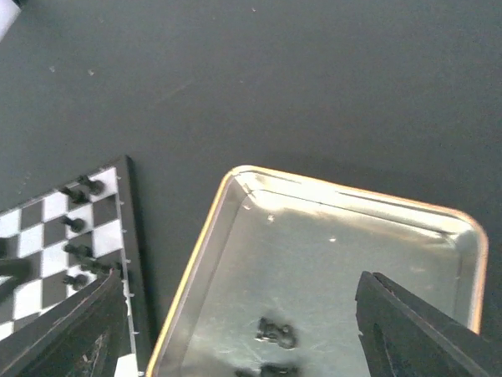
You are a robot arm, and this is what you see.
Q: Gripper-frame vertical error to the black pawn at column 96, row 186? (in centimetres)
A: down: 9.0
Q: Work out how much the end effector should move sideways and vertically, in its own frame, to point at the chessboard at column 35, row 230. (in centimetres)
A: left: 22.4, down: 13.8
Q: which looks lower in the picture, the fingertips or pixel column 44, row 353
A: pixel column 44, row 353
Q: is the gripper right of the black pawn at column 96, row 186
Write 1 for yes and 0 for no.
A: 1
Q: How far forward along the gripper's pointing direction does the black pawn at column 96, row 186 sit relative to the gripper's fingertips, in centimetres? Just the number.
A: 23.6
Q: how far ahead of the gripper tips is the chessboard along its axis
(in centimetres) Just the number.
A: 22.2
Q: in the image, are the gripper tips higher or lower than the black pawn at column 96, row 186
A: lower
